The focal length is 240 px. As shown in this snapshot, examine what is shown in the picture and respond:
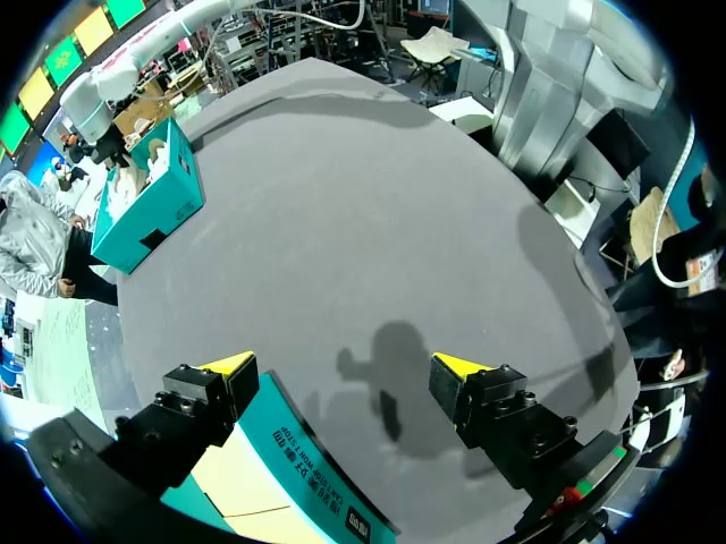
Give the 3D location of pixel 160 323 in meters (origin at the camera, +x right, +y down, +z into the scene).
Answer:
(-0.405, 0.109, 0.370)

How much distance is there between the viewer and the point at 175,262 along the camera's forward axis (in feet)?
1.363

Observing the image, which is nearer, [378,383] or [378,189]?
[378,383]

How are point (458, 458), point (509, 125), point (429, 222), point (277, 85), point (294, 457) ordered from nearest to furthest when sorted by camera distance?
point (294, 457) < point (458, 458) < point (429, 222) < point (509, 125) < point (277, 85)

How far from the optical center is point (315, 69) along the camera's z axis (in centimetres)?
66.5

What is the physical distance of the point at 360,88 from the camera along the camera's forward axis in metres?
0.570

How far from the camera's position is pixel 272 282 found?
37.9cm

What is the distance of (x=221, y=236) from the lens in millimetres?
423

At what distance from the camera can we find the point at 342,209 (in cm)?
41.6

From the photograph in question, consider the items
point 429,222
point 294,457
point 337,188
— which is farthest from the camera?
point 337,188

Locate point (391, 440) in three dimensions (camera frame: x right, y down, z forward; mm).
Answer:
(53, 242, 279)

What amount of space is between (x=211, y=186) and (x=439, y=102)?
1.728 meters

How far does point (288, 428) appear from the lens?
0.257 metres

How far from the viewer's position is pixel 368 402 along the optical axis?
0.303 m

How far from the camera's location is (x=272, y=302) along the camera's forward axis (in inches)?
14.48

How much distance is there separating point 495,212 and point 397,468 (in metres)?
0.468

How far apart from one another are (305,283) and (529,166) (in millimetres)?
817

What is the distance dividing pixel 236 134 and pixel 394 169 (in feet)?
1.555

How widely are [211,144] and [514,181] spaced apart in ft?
2.654

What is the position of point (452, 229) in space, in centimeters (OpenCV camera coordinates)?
(16.6, -7.2, 38.4)

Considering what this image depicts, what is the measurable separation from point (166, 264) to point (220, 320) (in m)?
0.222

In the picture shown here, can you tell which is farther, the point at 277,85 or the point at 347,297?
the point at 277,85

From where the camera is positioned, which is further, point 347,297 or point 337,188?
point 337,188
